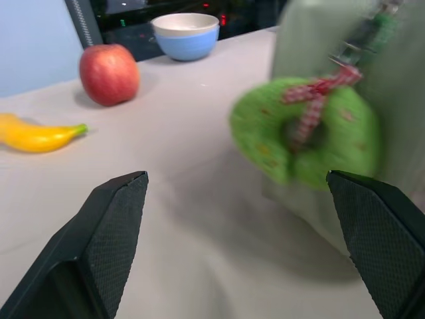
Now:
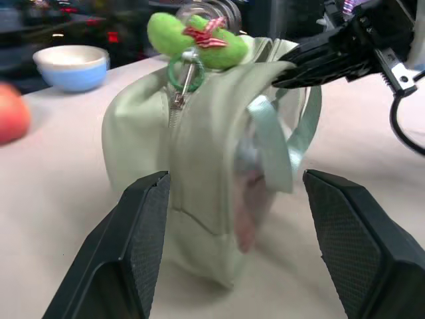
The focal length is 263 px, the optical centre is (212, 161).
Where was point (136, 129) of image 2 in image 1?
moved
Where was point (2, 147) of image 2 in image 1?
[114, 107]
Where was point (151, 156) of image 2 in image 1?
moved
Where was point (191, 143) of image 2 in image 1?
moved
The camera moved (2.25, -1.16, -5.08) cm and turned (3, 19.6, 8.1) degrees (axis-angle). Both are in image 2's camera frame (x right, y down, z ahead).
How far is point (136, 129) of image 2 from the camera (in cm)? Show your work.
Match in image 1: it moved, so can't triangulate
Depth by eye ≈ 16.0 cm
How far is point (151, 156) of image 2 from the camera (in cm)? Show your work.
Match in image 1: it moved, so can't triangulate
Depth by eye ≈ 16.0 cm
